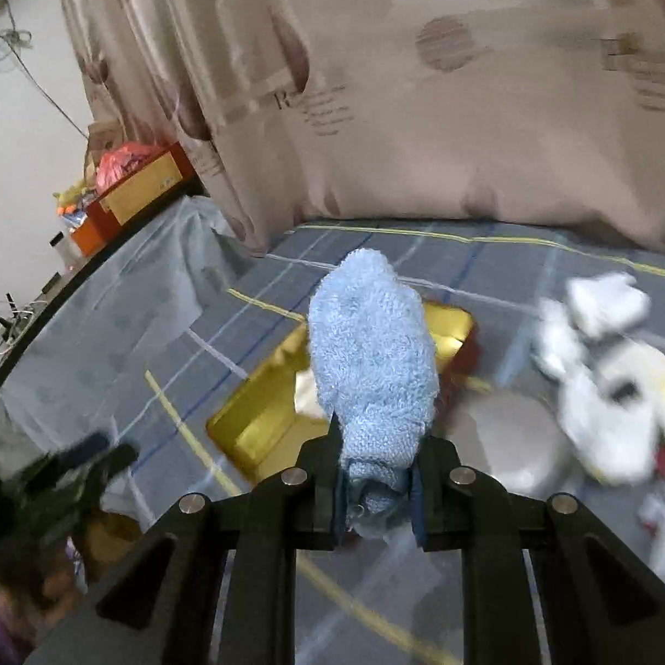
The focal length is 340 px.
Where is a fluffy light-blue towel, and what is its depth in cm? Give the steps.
Location: (372, 347)
Opposite edges: (320, 402), (438, 378)
Apparent span = sqrt((438 - 320)**2 + (402 - 378)**2) = 120 px
Real span ~ 4.5 cm
Distance from the camera = focal length * real span / apparent span = 340 * 4.5 / 120 = 12.8 cm
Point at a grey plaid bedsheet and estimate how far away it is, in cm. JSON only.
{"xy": [372, 601], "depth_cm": 18.3}
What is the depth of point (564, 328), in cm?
27.4
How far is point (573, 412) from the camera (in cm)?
20.8
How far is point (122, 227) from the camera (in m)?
0.70
